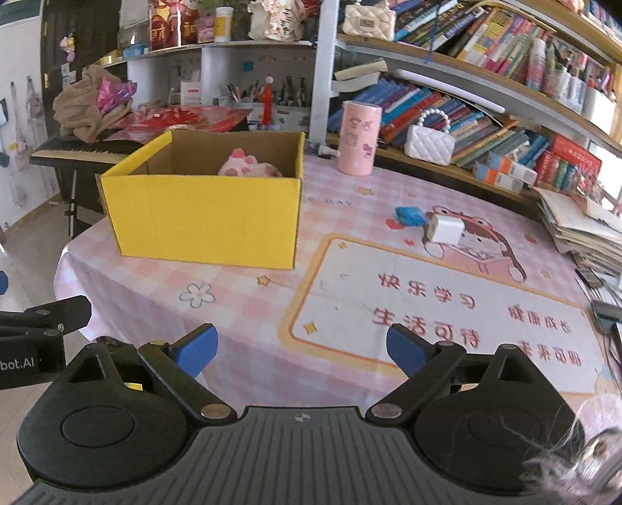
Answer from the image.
**Question:** Guess how far the white quilted handbag located at (429, 140) is from the lens. Use a full sentence.
**Answer:** The white quilted handbag located at (429, 140) lies at roughly 64 cm from the camera.

**Question:** What distance separates the pink cylinder located at (358, 136) from the white charger cube located at (445, 229)? Use a full sentence.
**Answer:** From the pink cylinder located at (358, 136) to the white charger cube located at (445, 229) it is 29 cm.

**Question:** Say the depth of the pink cylinder located at (358, 136). Use a full sentence.
**Answer:** The estimated depth of the pink cylinder located at (358, 136) from the camera is 58 cm.

